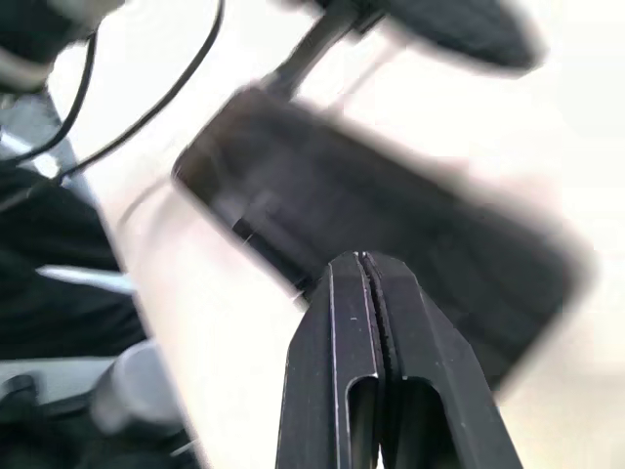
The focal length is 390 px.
### Say which is more distant from the camera: the spot at pixel <120, 193> or the spot at pixel <167, 268>.
The spot at pixel <120, 193>.

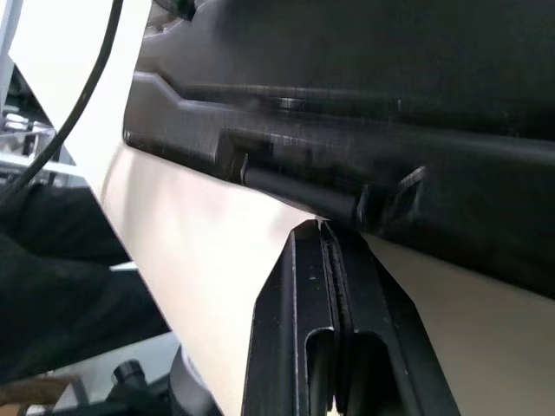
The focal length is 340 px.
### Say which is more distant from the camera: the spot at pixel <234, 146> or the spot at pixel <166, 287>.
The spot at pixel <166, 287>.

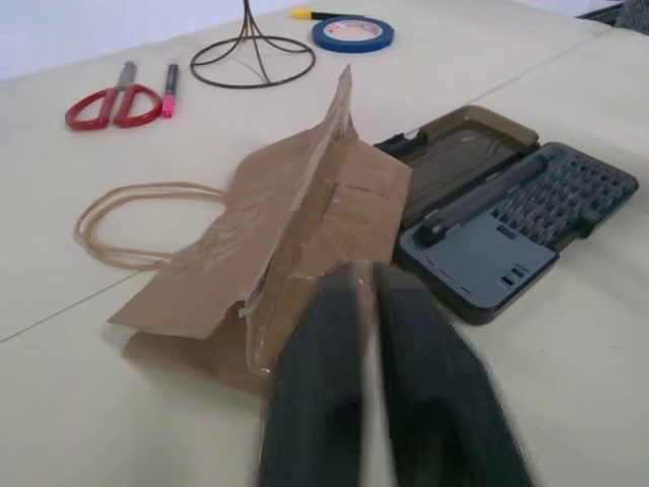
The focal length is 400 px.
### Say which is more distant from the camera: the spot at pixel <332, 343> or the spot at pixel <69, 230>.
The spot at pixel <69, 230>.

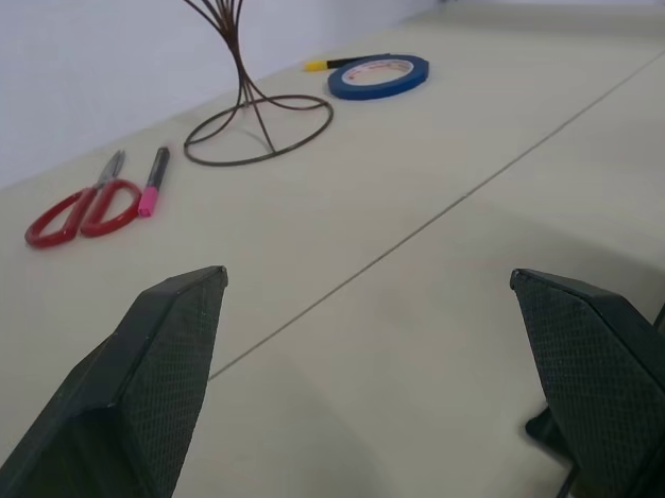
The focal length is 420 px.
### Say which is more distant from the camera: the spot at pixel <306, 440> or the spot at pixel <498, 187>.
The spot at pixel <498, 187>.

